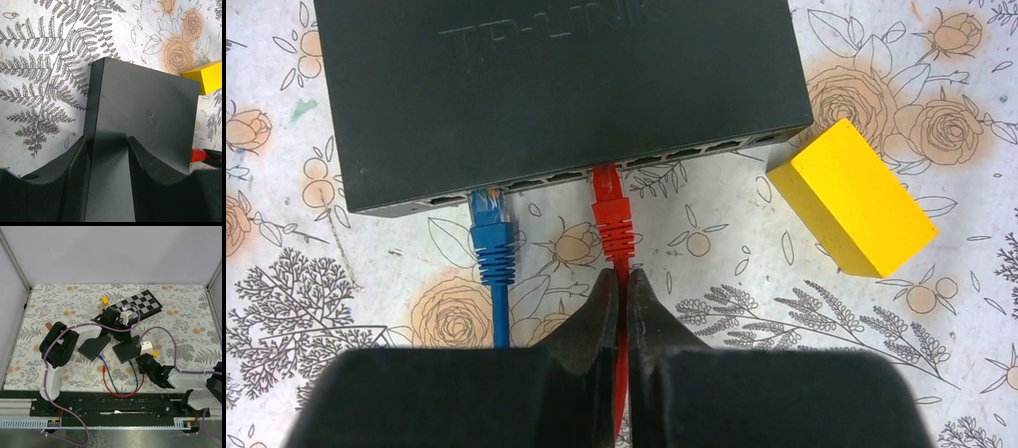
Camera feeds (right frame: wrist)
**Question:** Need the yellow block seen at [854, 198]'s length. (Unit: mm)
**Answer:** 50 millimeters

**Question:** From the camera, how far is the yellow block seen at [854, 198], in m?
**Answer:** 0.132 meters

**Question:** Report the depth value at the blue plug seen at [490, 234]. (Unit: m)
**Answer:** 0.138 meters

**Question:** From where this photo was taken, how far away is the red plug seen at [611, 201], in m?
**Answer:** 0.137 meters

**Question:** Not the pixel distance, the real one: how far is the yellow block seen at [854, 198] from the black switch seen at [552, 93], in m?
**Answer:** 0.105 meters

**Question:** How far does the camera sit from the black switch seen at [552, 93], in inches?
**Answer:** 5.2 inches

